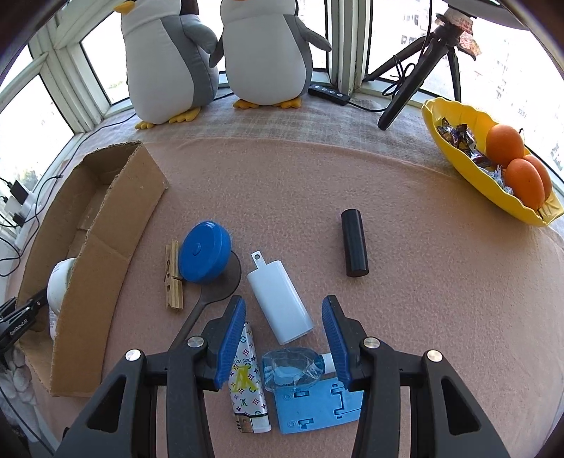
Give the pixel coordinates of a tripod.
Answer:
(424,68)

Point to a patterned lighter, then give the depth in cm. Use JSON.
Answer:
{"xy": [246, 380], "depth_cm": 12.1}

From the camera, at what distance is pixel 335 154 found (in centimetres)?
21.5

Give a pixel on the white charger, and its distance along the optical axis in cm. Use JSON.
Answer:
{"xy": [278, 302], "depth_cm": 11.9}

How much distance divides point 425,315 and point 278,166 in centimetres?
19.2

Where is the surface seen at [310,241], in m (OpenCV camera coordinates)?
(0.021, -0.003, 0.172)

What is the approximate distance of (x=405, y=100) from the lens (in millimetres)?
197

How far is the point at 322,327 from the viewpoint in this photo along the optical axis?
0.142m

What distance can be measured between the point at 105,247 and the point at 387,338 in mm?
233

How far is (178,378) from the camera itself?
5.5 cm

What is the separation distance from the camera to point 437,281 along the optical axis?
5.73 inches

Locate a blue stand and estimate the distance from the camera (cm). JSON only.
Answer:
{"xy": [317, 404], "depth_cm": 11.2}

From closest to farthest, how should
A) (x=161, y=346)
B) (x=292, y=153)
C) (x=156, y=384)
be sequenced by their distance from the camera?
(x=156, y=384)
(x=161, y=346)
(x=292, y=153)

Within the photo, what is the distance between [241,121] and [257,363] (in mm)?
288

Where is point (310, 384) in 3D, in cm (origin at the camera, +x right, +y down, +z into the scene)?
(1.7, 8.8, 11.7)

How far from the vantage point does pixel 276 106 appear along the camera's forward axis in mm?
277

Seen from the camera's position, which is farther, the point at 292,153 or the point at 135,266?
the point at 292,153

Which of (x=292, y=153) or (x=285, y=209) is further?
(x=292, y=153)

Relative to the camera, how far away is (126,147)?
17.2 cm

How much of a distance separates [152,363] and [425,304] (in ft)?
0.587

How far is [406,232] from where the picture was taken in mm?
168
